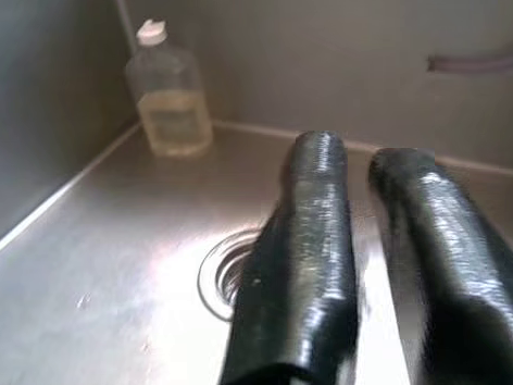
Query: For a two-finger grasp, how wide is the bottle seen at (161, 72)? (Unit: centimetres) Number only.
Result: 7.5
Query: Roughly how long would you say the bottle seen at (161, 72) is? (Unit: centimetres) Number only.
Result: 15.8
